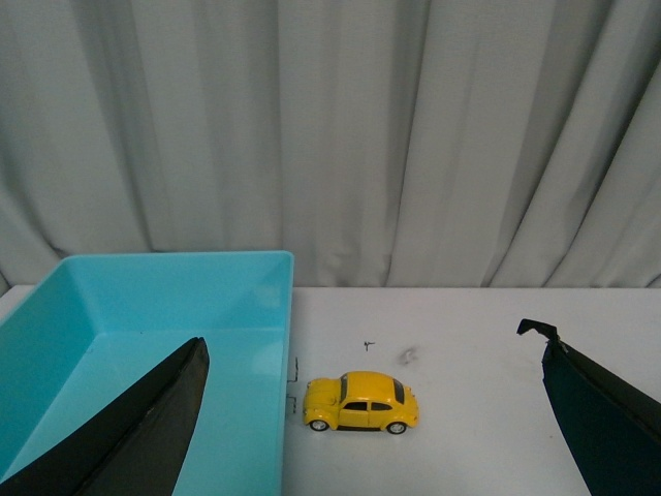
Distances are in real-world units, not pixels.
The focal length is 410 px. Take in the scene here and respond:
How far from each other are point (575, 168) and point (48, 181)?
1.897ft

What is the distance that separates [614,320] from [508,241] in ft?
0.553

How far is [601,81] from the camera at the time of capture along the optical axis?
39.0cm

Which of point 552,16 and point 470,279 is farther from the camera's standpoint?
point 470,279

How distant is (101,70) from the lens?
38.0 cm

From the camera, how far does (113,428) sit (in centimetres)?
6.9

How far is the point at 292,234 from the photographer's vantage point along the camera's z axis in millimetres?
491

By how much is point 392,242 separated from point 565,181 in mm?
204

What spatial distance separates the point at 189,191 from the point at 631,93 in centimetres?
47.1

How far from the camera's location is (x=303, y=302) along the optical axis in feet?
1.744

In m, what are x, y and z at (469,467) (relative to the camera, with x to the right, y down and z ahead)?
(0.119, 0.182, 0.349)

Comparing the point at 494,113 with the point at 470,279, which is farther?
the point at 470,279

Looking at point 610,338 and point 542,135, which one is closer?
point 542,135

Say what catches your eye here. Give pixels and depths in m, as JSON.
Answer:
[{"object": "teal box", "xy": [134, 341], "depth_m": 0.465}, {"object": "toy", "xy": [362, 402], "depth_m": 0.361}]

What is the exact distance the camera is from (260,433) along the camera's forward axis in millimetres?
365

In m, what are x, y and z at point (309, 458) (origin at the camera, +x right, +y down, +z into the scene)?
(-0.018, 0.174, 0.350)

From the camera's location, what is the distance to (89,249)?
0.498 m

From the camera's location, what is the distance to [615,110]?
1.376ft
